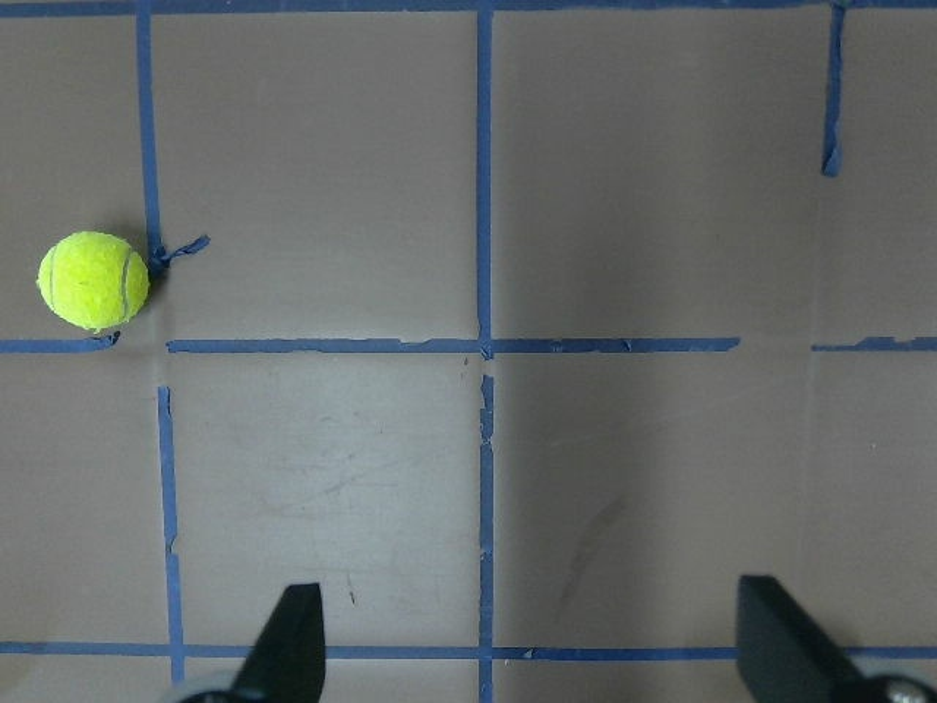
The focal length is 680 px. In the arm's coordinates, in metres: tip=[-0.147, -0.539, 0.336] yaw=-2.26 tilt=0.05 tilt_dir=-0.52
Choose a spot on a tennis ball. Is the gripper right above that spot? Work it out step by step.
Tennis ball: pixel (92, 281)
Going straight down, the gripper lands at: (497, 400)
Error right in the picture ≈ -0.262 m
Error up in the picture ≈ 0.092 m
Picture right, in the arm's axes = (cos(yaw), sin(yaw)) = (cos(-2.26), sin(-2.26)) = (-0.636, -0.772)
Picture up, in the arm's axes = (-sin(yaw), cos(yaw)) = (0.772, -0.636)
Move = error right * picture right + error up * picture up = -0.262 * (-0.636, -0.772) + 0.092 * (0.772, -0.636) = (0.238, 0.144) m
New position = tip + move = (-0.147, -0.539) + (0.238, 0.144) = (0.091, -0.395) m
Length of the move = sqrt(0.238^2 + 0.144^2) = 0.278 m
Lined up (within 0.02 m)? 0.278 >= 0.02, so no
